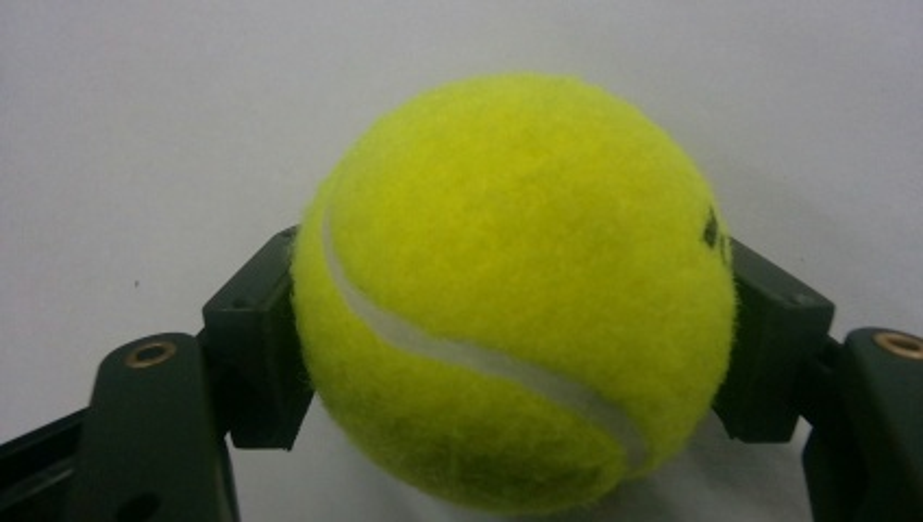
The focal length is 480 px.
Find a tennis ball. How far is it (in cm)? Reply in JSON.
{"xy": [514, 299], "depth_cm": 5.4}
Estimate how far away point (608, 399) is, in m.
0.056
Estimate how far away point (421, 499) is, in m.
0.104
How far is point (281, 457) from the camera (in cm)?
11.4
